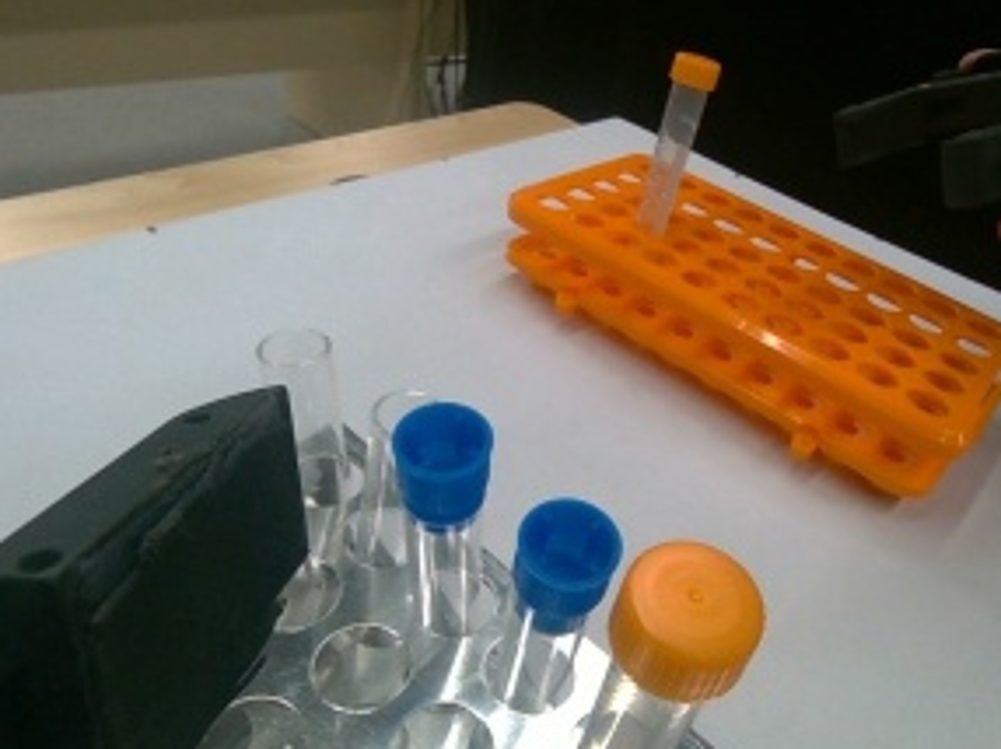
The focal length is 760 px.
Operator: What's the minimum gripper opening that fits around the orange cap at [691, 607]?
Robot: Just about 20 mm.
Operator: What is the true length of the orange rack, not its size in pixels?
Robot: 239 mm or so.
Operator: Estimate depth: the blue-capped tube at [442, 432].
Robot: Close to 130 mm.
